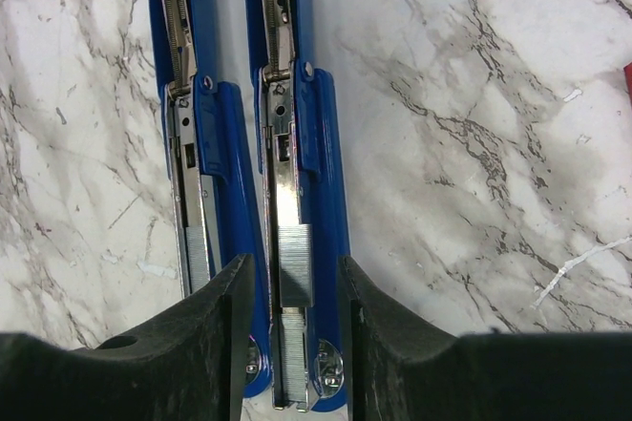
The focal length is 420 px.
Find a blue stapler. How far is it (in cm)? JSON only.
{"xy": [200, 100], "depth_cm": 18.4}
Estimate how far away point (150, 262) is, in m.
0.226
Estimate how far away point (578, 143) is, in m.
0.155
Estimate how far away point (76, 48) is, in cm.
24.4
